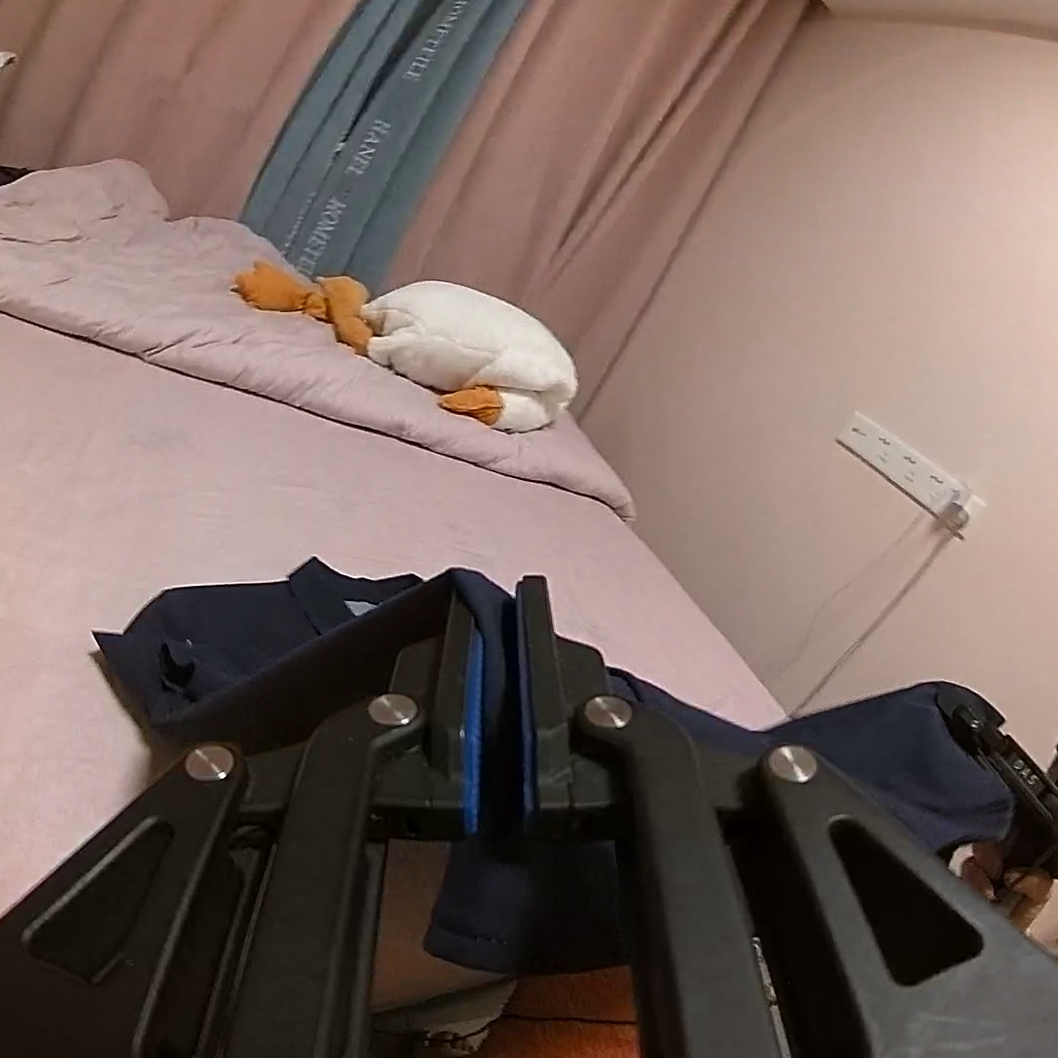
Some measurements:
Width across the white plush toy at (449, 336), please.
23.2 cm
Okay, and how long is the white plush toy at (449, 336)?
47.5 cm
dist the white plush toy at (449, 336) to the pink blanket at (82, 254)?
75.9 cm
